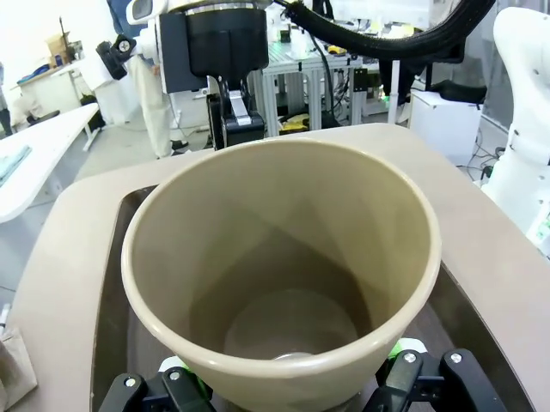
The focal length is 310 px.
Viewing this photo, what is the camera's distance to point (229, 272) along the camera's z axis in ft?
0.474

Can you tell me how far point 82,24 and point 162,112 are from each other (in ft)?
5.929

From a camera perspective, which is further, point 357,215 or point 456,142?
point 456,142

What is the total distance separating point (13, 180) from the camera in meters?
0.530

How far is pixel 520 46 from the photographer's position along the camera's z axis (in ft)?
1.085

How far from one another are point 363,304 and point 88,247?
31.6 centimetres

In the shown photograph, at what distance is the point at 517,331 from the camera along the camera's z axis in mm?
201

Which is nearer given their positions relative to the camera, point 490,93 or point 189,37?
point 189,37

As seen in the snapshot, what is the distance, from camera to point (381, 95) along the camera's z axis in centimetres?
258.0

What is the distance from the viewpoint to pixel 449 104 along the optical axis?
1.638 metres

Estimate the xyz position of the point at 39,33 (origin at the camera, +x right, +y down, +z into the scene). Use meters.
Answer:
(-2.913, -2.189, 2.592)

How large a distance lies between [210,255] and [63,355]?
211mm

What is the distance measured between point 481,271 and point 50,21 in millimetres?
4346

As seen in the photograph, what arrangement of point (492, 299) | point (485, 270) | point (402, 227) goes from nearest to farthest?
point (402, 227)
point (492, 299)
point (485, 270)

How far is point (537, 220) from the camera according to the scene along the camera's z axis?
1.357ft

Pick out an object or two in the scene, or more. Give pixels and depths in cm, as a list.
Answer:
- brown tumbler [284, 257]: 15.2 cm

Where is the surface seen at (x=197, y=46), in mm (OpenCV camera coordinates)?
(-57, -119, 200)

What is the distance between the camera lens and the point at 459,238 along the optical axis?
0.296 metres
